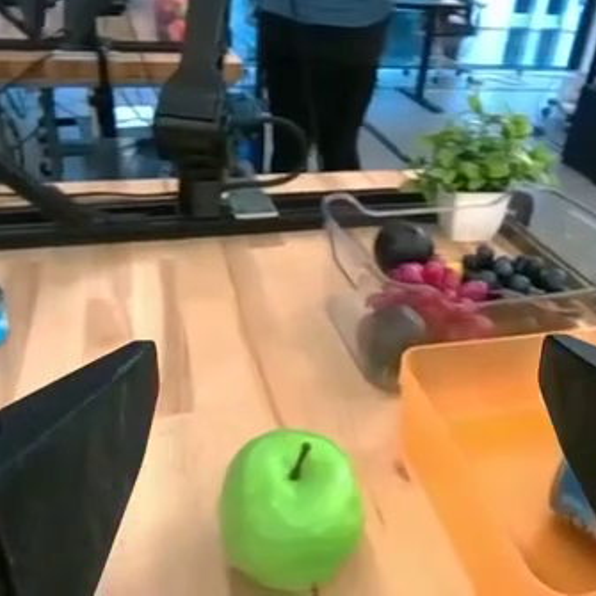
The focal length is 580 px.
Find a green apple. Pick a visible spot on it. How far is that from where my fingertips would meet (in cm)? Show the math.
Where the fingertips would meet: pixel (365, 370), depth ≈ 10.9 cm
Green apple: pixel (289, 491), depth ≈ 29.3 cm
Forward = object depth - fingertip depth = 29.3 - 10.9 = 18.4 cm
Right of the fingertips ≈ -2.0 cm
Down from the fingertips ≈ 9.3 cm
Distance = √(forward² + right² + down²) = √(18.4² + (-2.0)² + 9.3²) = 20.7 cm
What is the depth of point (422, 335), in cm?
45.5
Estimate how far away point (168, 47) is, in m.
1.573
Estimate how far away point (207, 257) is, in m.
0.635
